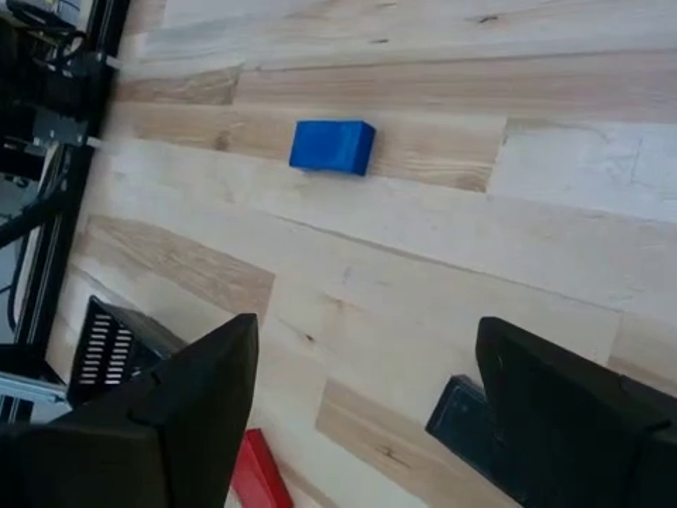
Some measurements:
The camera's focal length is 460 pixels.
How far back from the lens is the surface at (433, 122)? No need to be exact.
Answer: Its depth is about 0.29 metres.
How far into the scene is the surface at (549, 195), counting from the camera? No need to be exact.
Answer: Around 0.24 metres.
Could you estimate how far the surface at (474, 291) is from the camera? No need to be exact.
Answer: It's about 0.26 metres away.
